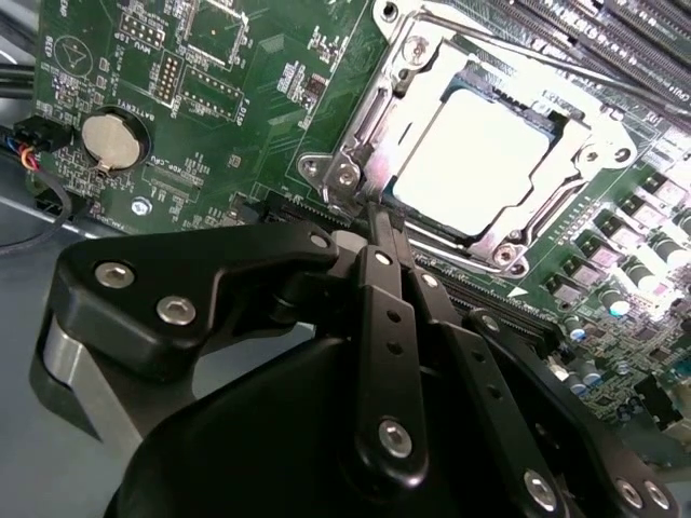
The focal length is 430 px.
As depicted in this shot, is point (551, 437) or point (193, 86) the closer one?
point (551, 437)

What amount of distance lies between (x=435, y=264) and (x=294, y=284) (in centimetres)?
8.8

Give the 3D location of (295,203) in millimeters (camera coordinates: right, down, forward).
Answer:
(-19, -20, 164)

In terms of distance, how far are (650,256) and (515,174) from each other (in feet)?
0.242

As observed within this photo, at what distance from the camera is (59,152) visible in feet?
0.517

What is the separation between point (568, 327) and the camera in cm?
18.7

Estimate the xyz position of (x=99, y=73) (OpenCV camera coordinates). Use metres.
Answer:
(-0.081, -0.061, 0.141)

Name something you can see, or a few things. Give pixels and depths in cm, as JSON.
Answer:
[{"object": "thin lever rod", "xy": [518, 48], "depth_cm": 12.9}, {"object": "coin battery", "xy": [109, 139], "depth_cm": 14.7}, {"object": "cpu cover", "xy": [515, 234], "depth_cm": 16.5}]

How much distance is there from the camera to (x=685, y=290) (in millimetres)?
179

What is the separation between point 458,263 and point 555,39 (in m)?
0.085

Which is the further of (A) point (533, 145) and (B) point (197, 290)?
(A) point (533, 145)

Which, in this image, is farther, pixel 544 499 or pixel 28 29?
pixel 28 29

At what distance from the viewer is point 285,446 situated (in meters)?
0.063

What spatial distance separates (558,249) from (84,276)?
0.538 feet

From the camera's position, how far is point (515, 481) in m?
0.064

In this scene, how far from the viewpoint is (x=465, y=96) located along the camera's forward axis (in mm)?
132

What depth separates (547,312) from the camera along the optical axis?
0.189 metres

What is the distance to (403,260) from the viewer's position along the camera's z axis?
0.128m
